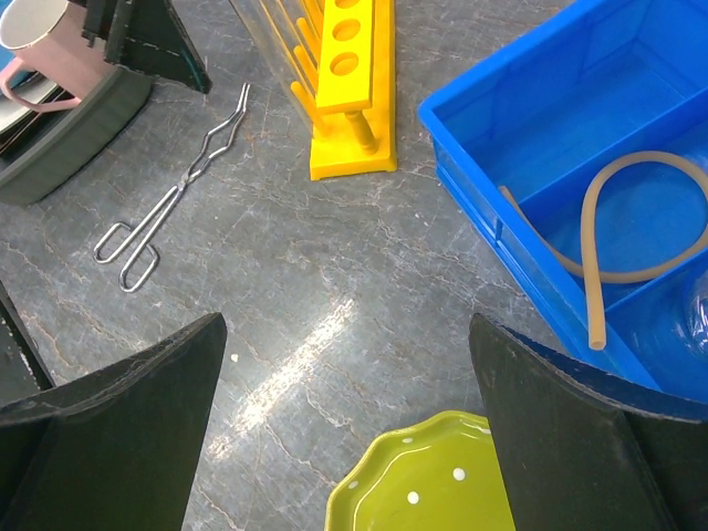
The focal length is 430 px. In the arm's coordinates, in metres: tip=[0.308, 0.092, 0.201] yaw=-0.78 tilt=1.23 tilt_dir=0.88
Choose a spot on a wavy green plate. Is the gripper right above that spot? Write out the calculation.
Wavy green plate: at (428, 476)
Spot straight below the gripper: (410, 379)
Gap right in the image ≈ 0.010 m
Gap up in the image ≈ -0.064 m
Image right, in the arm's axes = (cos(yaw), sin(yaw)) = (cos(-0.78), sin(-0.78)) = (0.711, -0.703)
Image up, in the arm's axes = (-sin(yaw), cos(yaw)) = (0.703, 0.711)
Move = gap right × image right + gap up × image up = 0.010 × (0.711, -0.703) + (-0.064) × (0.703, 0.711) = (-0.038, -0.053) m
Target = tip + move = (0.308, 0.092) + (-0.038, -0.053) = (0.270, 0.039) m
Distance to move = √((-0.038)² + (-0.053)²) = 0.065 m
Lined up (within 0.02 m)? 0.065 ≥ 0.02, so no
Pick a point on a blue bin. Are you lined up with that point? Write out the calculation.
Blue bin: at (605, 83)
Spot straight below the gripper: (410, 379)
Gap right in the image ≈ 0.172 m
Gap up in the image ≈ 0.226 m
Image right, in the arm's axes = (cos(yaw), sin(yaw)) = (cos(-0.78), sin(-0.78)) = (0.711, -0.703)
Image up, in the arm's axes = (-sin(yaw), cos(yaw)) = (0.703, 0.711)
Move = gap right × image right + gap up × image up = 0.172 × (0.711, -0.703) + 0.226 × (0.703, 0.711) = (0.281, 0.040) m
Target = tip + move = (0.308, 0.092) + (0.281, 0.040) = (0.589, 0.132) m
Distance to move = √(0.281² + 0.040²) = 0.284 m
Lined up (within 0.02 m)? 0.284 ≥ 0.02, so no
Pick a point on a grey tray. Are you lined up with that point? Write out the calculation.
Grey tray: at (72, 137)
Spot straight below the gripper: (410, 379)
Gap right in the image ≈ -0.325 m
Gap up in the image ≈ 0.244 m
Image right, in the arm's axes = (cos(yaw), sin(yaw)) = (cos(-0.78), sin(-0.78)) = (0.711, -0.703)
Image up, in the arm's axes = (-sin(yaw), cos(yaw)) = (0.703, 0.711)
Move = gap right × image right + gap up × image up = -0.325 × (0.711, -0.703) + 0.244 × (0.703, 0.711) = (-0.060, 0.402) m
Target = tip + move = (0.308, 0.092) + (-0.060, 0.402) = (0.248, 0.494) m
Distance to move = √((-0.060)² + 0.402²) = 0.406 m
Lined up (within 0.02 m)? 0.406 ≥ 0.02, so no
